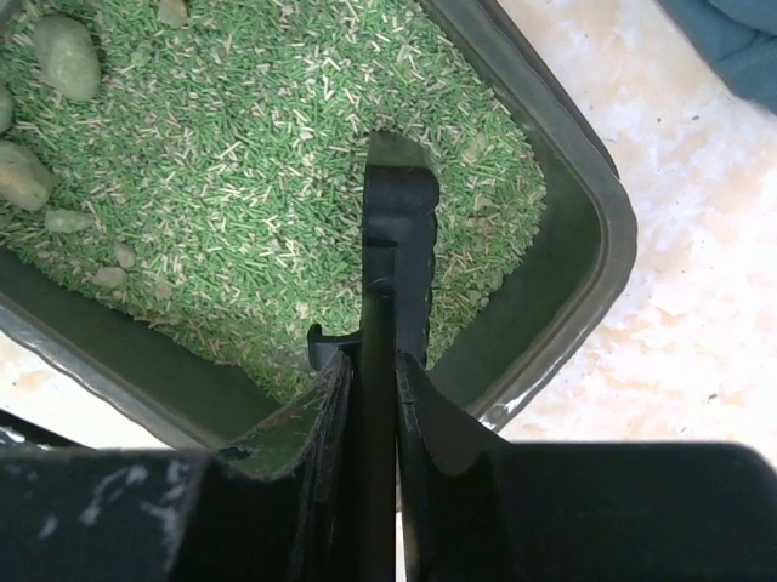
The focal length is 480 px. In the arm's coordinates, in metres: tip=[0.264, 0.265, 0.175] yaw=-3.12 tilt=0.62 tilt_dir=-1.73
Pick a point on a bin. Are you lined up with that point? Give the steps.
Bin: pixel (192, 403)
Spot straight below the gripper: (376, 359)
Offset right in the picture ≈ -0.086 m
Offset up in the picture ≈ -0.063 m
Picture right, in the arm's axes = (cos(yaw), sin(yaw)) = (cos(-3.12), sin(-3.12)) = (-1.000, -0.022)
Picture up, in the arm's axes = (-sin(yaw), cos(yaw)) = (0.022, -1.000)
Move = offset right × picture right + offset up × picture up = -0.086 × (-1.000, -0.022) + (-0.063) × (0.022, -1.000) = (0.085, 0.065) m
New position = tip + move = (0.264, 0.265) + (0.085, 0.065) = (0.349, 0.330) m
Distance to move = √(0.085² + 0.065²) = 0.107 m
Lined up (within 0.02 m)? 0.107 ≥ 0.02, so no
